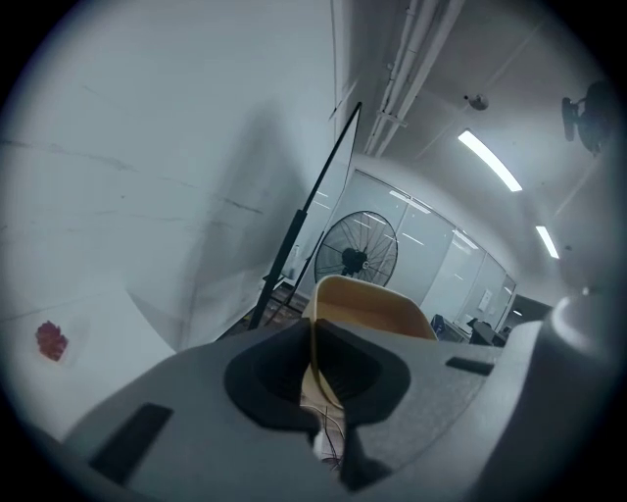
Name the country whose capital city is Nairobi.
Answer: Kenya
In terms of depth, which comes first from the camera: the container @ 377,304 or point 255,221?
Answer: The container @ 377,304
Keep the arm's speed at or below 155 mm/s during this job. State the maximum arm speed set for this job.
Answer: 155 mm/s
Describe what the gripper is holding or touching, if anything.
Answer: The gripper is holding the edge of a yellowish-tan container.
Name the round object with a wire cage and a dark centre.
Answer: a fan
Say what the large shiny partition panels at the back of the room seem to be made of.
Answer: glass
